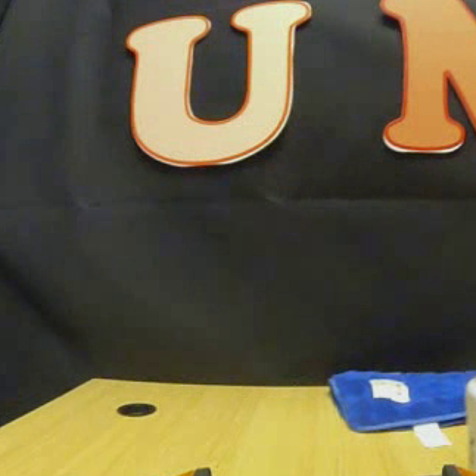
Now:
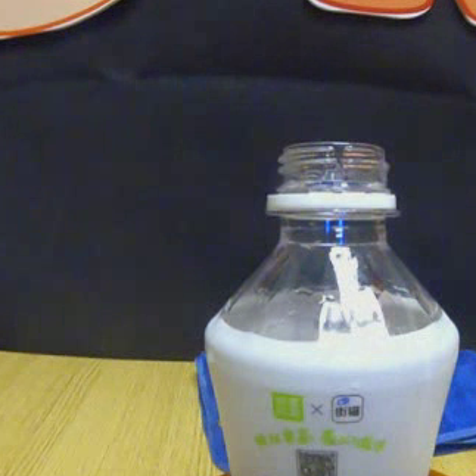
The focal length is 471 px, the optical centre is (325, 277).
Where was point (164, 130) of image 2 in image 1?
[305, 234]
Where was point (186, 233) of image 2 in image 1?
[322, 299]
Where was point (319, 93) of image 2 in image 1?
[400, 206]
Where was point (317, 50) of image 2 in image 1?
[397, 179]
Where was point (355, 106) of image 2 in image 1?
[424, 214]
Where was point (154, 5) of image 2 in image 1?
[289, 148]
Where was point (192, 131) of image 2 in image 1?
[323, 234]
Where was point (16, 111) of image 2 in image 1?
[200, 219]
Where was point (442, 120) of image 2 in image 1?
out of view
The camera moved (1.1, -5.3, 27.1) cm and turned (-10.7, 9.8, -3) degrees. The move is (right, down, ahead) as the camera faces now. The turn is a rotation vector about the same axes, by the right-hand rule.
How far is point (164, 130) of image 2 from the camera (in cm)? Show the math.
Same point in image 1: (305, 234)
Lens distortion: too large to triangulate
Depth ~ 42.1 cm
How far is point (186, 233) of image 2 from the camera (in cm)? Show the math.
Same point in image 1: (322, 299)
Lens distortion: too large to triangulate
Depth ~ 46.2 cm
